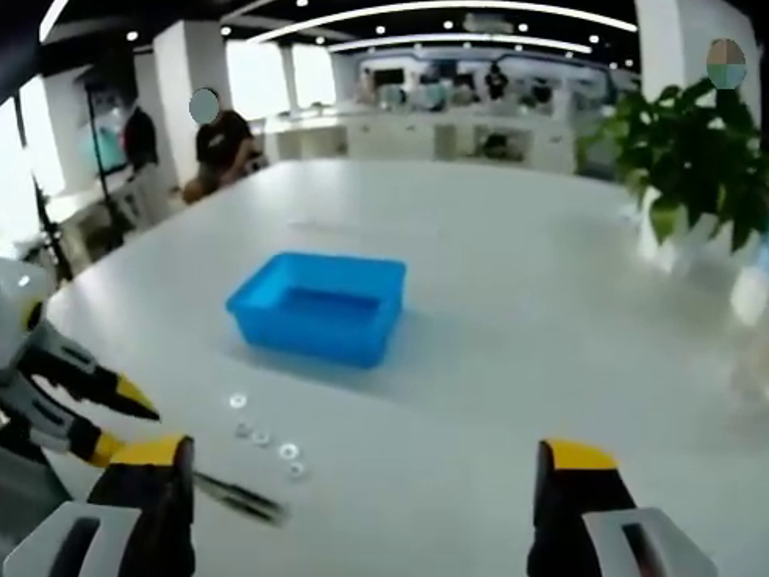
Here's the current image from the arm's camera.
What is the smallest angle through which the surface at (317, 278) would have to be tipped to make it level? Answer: 81 degrees
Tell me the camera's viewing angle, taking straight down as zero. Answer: 56 degrees
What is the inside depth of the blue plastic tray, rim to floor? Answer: 0.052 m
